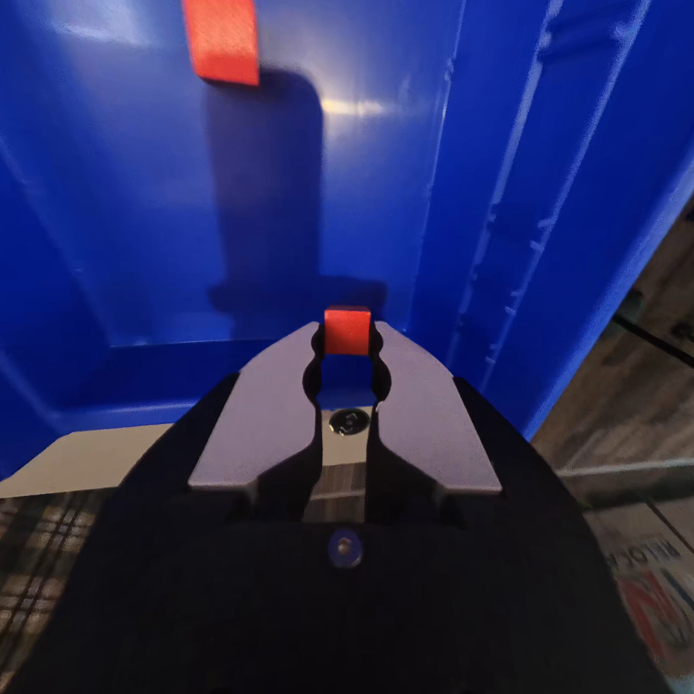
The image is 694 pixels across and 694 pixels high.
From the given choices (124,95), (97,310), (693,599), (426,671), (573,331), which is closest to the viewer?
(426,671)

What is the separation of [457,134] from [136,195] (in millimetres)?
144

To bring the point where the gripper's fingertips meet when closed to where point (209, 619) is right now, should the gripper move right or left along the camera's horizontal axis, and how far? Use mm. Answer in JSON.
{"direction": "left", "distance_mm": 19}

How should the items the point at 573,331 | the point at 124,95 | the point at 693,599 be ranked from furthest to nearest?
1. the point at 693,599
2. the point at 124,95
3. the point at 573,331

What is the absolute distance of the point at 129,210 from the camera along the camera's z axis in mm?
135

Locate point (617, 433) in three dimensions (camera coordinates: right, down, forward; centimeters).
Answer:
(166.1, 52.9, 178.8)

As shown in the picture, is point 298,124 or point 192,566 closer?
point 192,566

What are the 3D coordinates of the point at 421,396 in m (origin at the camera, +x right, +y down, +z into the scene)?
(0.022, 0.015, 0.086)

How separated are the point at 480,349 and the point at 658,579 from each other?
2863 mm

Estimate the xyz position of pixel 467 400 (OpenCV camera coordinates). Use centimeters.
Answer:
(3.5, 1.6, 8.5)

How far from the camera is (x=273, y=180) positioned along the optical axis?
137mm

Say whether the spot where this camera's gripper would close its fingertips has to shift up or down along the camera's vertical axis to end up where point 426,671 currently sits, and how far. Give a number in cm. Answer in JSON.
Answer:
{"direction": "down", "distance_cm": 5.1}

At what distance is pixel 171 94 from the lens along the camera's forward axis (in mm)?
116

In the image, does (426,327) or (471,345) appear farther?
(426,327)

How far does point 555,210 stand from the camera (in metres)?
0.09

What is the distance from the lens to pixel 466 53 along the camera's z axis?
11.3cm

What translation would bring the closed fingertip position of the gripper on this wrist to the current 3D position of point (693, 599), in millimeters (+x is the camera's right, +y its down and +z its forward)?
(1996, 1462, 1532)

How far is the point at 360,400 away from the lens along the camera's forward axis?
6.41 inches

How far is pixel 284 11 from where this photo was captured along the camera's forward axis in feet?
0.35

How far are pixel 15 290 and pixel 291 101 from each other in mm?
138

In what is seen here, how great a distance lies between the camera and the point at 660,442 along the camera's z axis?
1936 millimetres

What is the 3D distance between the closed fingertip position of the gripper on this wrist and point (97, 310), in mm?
137

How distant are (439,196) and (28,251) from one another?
0.18 meters

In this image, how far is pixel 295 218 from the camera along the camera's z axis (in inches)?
5.82

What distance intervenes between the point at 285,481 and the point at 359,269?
127mm

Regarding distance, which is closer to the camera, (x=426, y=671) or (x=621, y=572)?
(x=426, y=671)

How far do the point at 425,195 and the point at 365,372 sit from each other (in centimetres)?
9.9
